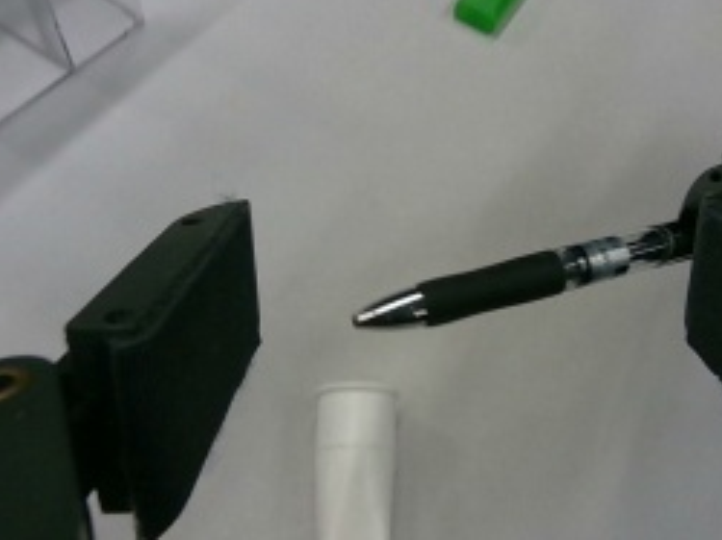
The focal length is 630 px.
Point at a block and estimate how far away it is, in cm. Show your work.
Location: (356, 466)
Opposite edges: (316, 460), (394, 460)
Size in pixels = 394 - 316 = 78 px
True size ~ 2.2 cm
Depth = focal length * true size / size in pixels = 630 * 2.2 / 78 = 17.8 cm
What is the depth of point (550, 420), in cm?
21.7
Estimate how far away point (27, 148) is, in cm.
23.7
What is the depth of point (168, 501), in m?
0.071
